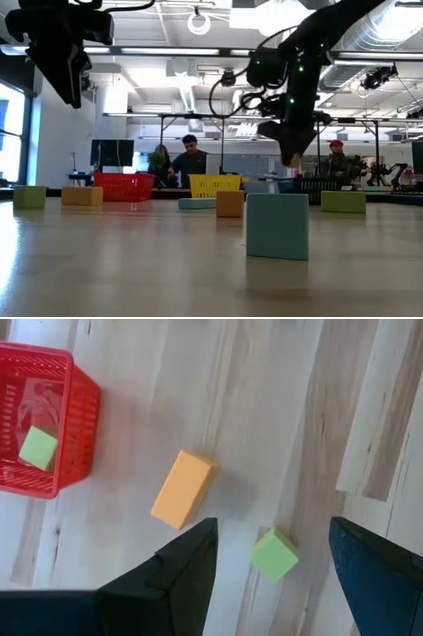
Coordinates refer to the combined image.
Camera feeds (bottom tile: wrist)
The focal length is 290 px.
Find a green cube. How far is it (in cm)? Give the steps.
Position in the image: (37, 448)
Edge pixels: (31, 464), (47, 433)
Apparent size = √((47 − 31)² + (464 − 433)²) = 35 px
True size ≈ 3.1 cm
Depth = focal length × true size / apparent size = 290 × 3.1 / 35 = 25.7 cm
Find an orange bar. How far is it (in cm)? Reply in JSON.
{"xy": [182, 488], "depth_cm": 23.7}
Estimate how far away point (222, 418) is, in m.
0.258
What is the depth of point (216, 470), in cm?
25.0
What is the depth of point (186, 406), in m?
0.262
